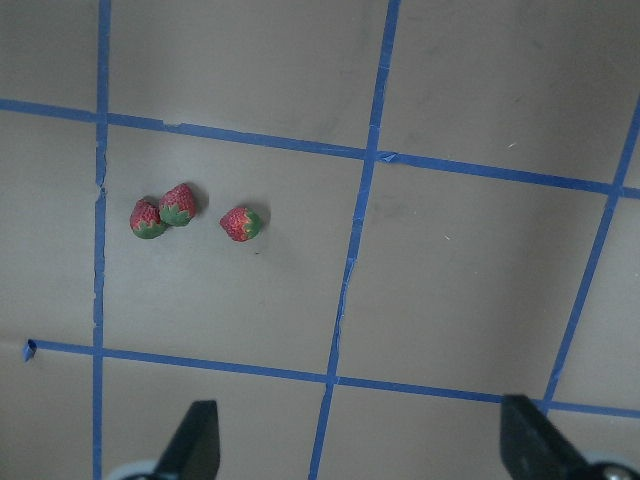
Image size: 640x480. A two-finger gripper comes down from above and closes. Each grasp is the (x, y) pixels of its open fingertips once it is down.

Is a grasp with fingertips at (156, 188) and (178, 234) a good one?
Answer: Yes

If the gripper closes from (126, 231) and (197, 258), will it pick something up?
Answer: No

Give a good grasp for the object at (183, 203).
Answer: [[153, 185], [179, 237]]

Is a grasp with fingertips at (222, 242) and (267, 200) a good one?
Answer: Yes

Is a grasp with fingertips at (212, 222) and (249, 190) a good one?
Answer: No

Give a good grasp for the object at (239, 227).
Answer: [[217, 204], [268, 236]]

